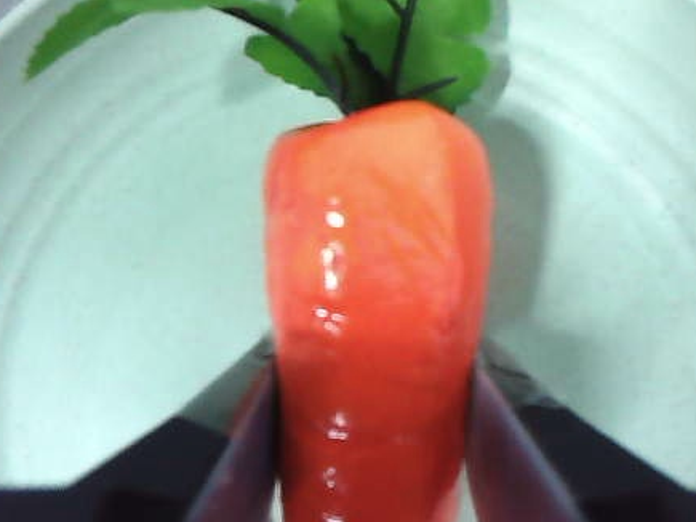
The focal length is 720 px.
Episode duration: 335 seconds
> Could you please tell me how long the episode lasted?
The episode lasted 335 seconds.
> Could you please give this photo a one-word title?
Carrot
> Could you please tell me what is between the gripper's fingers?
An orange-red toy carrot
> Checking: how far is the surface at (629, 111) from my camera right now?
13.0 cm.
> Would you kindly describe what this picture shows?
A shiny orange-red toy carrot with green leaves is held between dark gripper fingers over a pale, round, plate-like surface.
> Can you tell if the carrot @ (376, 359) is closer to the camera than the surface at (181, 497)? Answer yes or no.
No.
